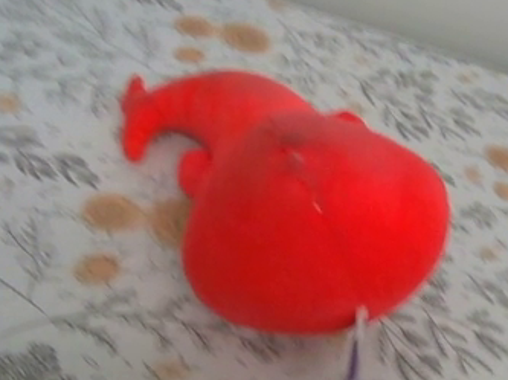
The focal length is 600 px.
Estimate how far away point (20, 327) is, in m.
0.277
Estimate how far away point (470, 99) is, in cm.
50.9
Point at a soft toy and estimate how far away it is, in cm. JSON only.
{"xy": [292, 220], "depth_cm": 24.7}
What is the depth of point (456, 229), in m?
0.401
